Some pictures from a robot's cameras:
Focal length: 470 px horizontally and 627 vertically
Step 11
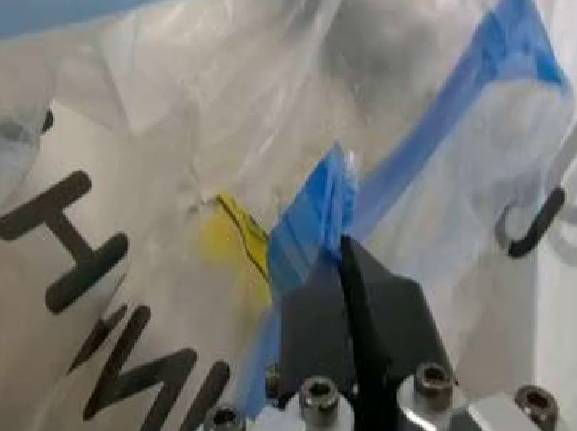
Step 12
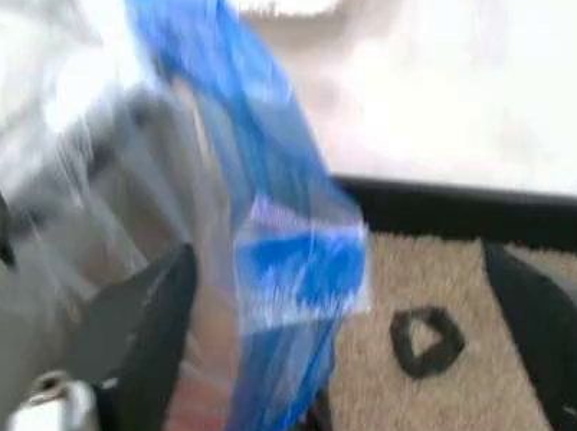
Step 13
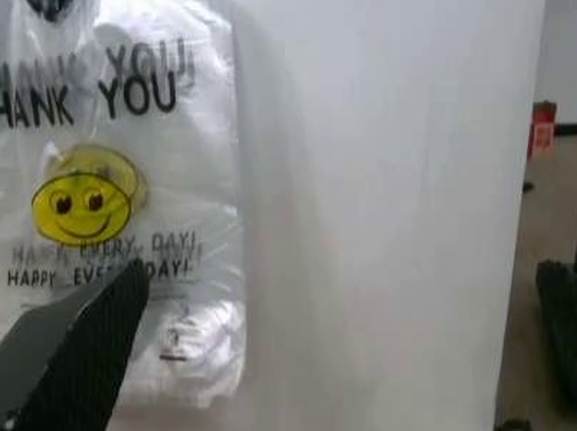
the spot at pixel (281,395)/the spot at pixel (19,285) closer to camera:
The spot at pixel (19,285).
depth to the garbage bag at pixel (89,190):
0.496 meters.
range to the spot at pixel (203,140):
0.475 meters.
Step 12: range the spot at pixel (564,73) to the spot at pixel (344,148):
0.198 meters.
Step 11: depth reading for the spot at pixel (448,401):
0.082 meters.
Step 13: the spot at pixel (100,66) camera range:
0.472 meters.
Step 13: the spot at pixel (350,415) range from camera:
0.619 meters.
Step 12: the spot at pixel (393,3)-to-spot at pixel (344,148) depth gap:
0.070 meters.
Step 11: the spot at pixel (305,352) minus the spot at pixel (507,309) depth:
-0.147 meters.
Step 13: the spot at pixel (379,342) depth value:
0.595 meters.
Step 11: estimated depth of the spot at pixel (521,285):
0.238 meters.
